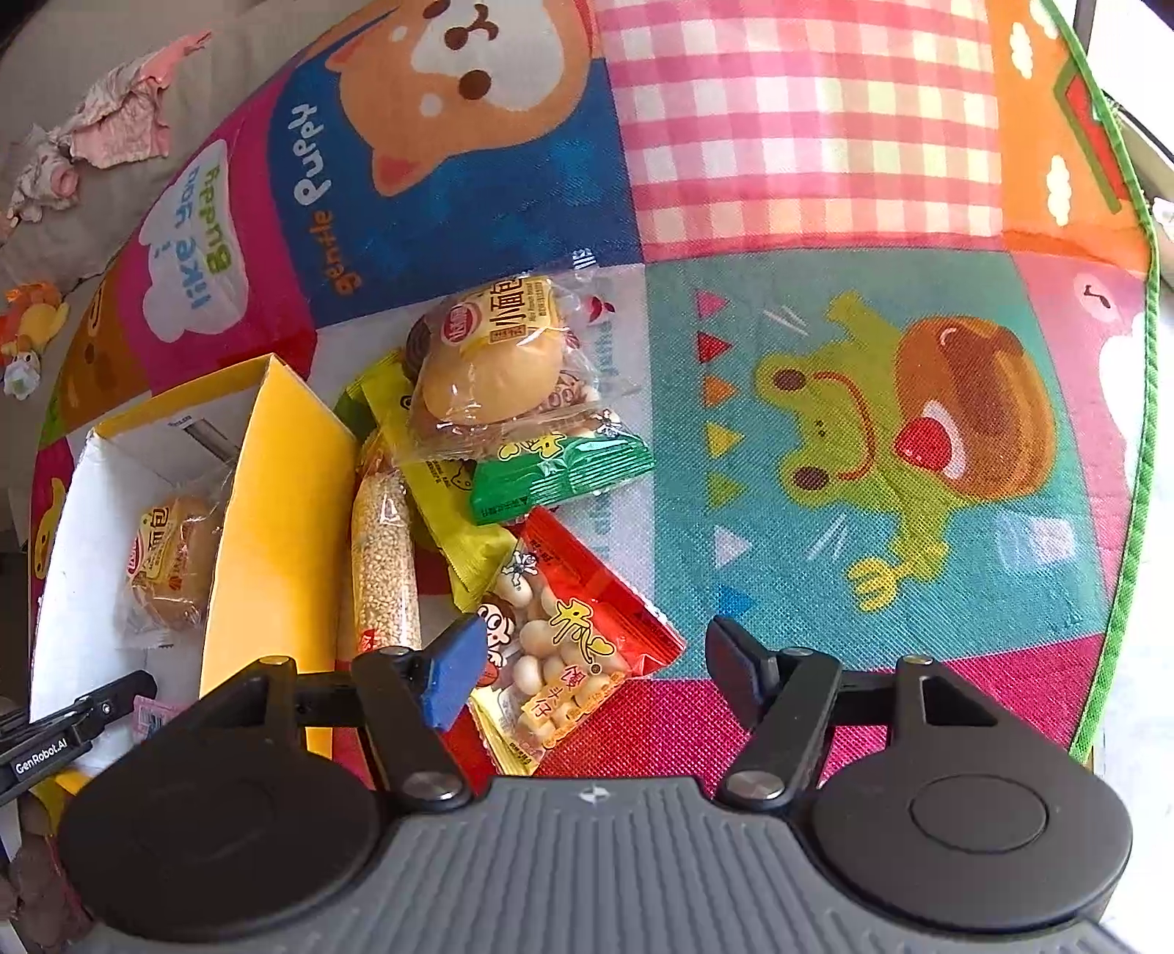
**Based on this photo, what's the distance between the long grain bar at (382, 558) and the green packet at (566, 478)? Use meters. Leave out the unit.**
0.075

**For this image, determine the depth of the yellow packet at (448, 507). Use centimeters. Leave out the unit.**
20.5

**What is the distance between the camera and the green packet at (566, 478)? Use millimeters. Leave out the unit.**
203

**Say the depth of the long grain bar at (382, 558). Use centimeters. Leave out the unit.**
19.3

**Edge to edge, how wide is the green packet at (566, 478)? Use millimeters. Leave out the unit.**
25

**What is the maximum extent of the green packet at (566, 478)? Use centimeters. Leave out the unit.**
7.0

